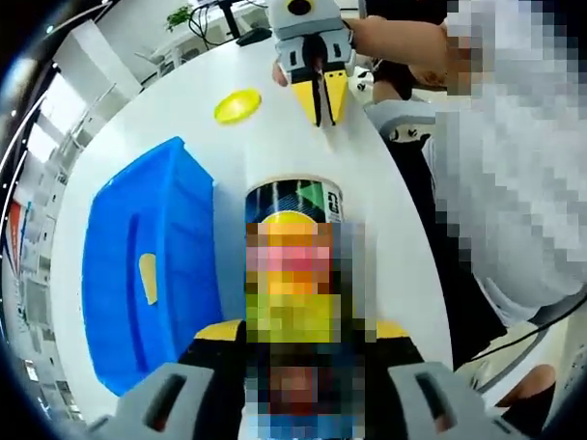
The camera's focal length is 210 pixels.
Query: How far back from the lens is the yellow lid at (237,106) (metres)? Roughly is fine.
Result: The depth is 0.25 metres.
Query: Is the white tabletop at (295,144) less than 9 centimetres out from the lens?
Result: No
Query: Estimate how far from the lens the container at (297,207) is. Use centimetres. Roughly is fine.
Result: Maybe 10 centimetres.
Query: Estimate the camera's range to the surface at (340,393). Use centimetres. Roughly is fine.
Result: It's 6 centimetres away.
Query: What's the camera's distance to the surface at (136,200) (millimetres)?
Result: I'd estimate 194 millimetres.
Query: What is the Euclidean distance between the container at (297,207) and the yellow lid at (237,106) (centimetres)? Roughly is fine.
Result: My estimate is 23 centimetres.
